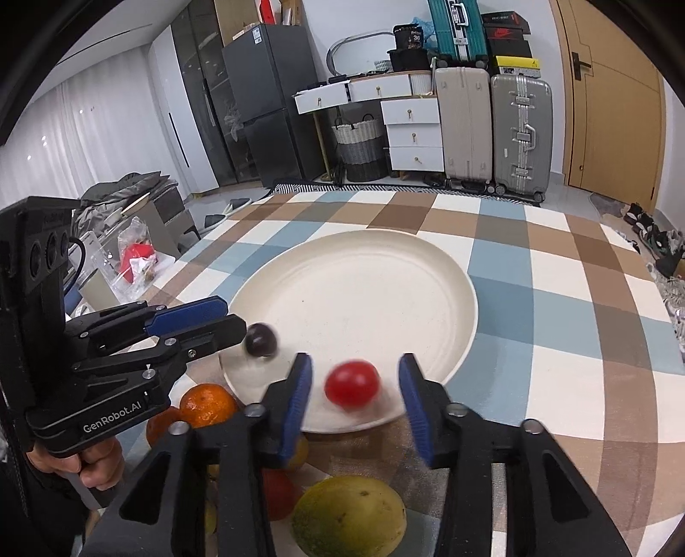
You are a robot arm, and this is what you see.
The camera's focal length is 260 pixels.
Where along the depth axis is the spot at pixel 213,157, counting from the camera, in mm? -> It's 2480 mm away.
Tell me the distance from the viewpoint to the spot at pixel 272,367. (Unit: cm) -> It's about 20.4 cm away.
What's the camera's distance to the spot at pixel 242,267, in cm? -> About 34.1 cm from the camera.
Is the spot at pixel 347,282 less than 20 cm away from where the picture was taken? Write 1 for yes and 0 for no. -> 0
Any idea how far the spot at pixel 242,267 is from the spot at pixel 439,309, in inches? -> Roughly 10.5 in in a straight line.
